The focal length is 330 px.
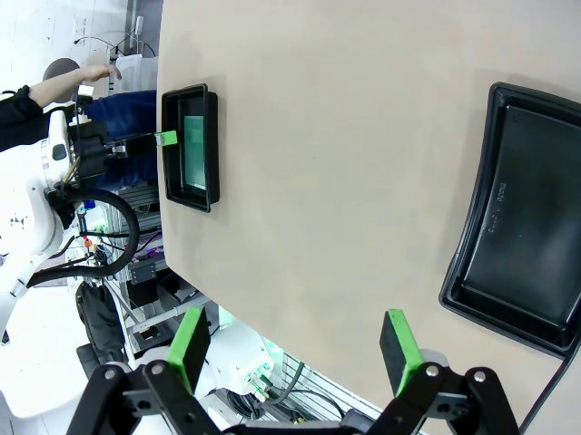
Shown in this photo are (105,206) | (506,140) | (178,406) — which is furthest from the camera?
(105,206)

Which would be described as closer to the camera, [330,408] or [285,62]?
[285,62]

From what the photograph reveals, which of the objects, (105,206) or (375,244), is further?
(105,206)

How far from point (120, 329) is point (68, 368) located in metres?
1.403

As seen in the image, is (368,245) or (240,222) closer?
(368,245)

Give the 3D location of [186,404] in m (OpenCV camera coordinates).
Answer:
(-0.028, 0.048, 0.075)

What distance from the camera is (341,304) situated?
377 mm

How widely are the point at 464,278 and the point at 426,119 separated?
14.7 cm

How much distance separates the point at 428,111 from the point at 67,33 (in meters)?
3.228

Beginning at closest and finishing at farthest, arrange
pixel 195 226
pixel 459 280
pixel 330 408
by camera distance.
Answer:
pixel 459 280 < pixel 195 226 < pixel 330 408

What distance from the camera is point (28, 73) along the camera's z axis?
190.3 cm

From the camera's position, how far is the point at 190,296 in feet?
8.016

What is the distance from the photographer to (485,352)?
26.2 cm

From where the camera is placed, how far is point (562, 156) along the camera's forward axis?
184 mm

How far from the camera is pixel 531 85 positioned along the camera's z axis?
18.8cm

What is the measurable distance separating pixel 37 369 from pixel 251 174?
9.700 feet

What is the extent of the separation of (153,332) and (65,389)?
1184mm

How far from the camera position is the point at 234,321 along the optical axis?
0.778m

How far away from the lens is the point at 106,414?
73 mm

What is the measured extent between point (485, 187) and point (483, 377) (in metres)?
0.177

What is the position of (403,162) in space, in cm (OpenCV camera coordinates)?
(10.6, -6.0, 28.6)

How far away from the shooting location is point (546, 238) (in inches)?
8.16

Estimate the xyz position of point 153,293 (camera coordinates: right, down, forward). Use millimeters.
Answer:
(-1160, 567, 2571)
